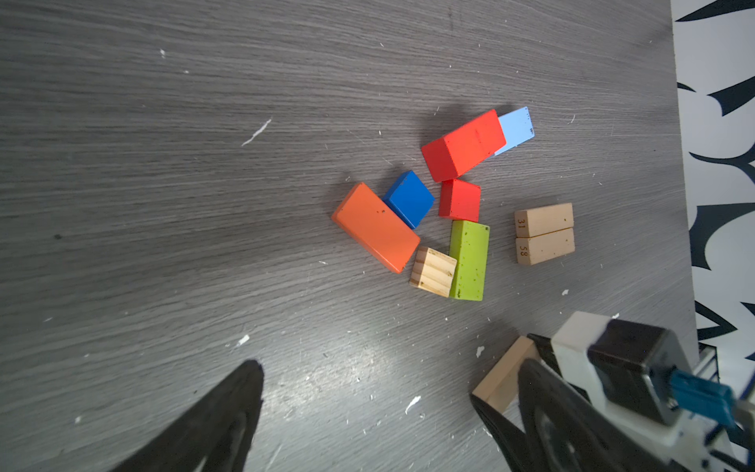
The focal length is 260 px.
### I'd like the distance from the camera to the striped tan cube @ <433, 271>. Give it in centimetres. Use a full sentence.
Measured from the camera, the striped tan cube @ <433, 271> is 20.2 cm away.

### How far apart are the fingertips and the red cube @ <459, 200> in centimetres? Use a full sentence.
The Euclidean distance from the gripper fingertips to the red cube @ <459, 200> is 15.0 cm.

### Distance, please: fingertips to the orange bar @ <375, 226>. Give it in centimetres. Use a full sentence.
From the fingertips, the distance to the orange bar @ <375, 226> comes to 9.9 cm.

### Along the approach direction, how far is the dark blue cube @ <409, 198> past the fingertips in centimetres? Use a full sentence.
Along where the gripper points, the separation between its tips and the dark blue cube @ <409, 198> is 11.8 cm.

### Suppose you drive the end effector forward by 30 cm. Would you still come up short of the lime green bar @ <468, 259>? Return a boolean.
False

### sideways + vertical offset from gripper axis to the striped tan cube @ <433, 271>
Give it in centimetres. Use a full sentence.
Move the gripper 3.8 cm to the right and 3.2 cm down.

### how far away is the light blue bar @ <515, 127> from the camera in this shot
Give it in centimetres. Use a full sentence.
Seen from the camera, the light blue bar @ <515, 127> lies at a depth of 24.4 cm.

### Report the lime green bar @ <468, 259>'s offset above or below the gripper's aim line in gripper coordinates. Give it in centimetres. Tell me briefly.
Move the gripper 3.3 cm down.

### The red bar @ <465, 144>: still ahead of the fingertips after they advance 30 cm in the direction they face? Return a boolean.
False

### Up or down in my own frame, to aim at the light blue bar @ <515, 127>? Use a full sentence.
To line up on the light blue bar @ <515, 127>, the camera view shows the gripper should go up.

